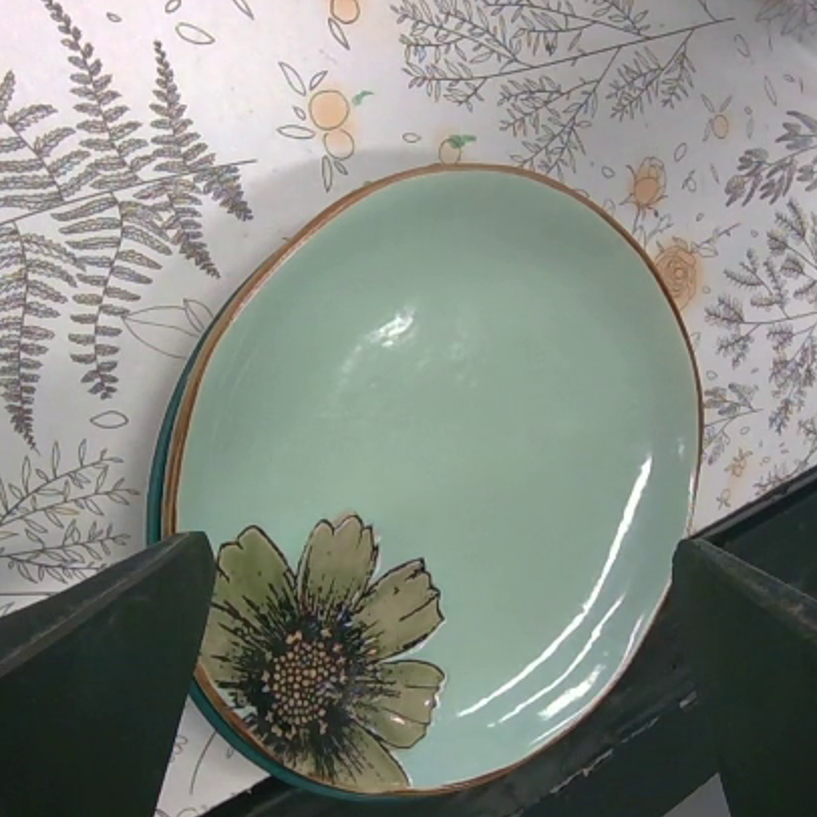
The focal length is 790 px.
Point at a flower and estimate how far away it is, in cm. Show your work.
Location: (304, 646)
Edge pixels: (303, 773), (348, 516)
Span in pixels = sqrt((348 - 303)^2 + (773 - 516)^2) = 261 px
Physical span: about 7.7 cm
Distance = focal length * physical span / span in pixels = 790 * 7.7 / 261 = 23.3 cm
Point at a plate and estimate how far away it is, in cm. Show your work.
Location: (429, 443)
Edge pixels: (324, 789), (522, 174)
Span in pixels = sqrt((522 - 324)^2 + (789 - 174)^2) = 646 px
Physical span: about 19.3 cm
Distance = focal length * physical span / span in pixels = 790 * 19.3 / 646 = 23.6 cm
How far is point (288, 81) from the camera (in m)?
0.23
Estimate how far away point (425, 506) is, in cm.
25.8
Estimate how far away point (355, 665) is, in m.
0.25
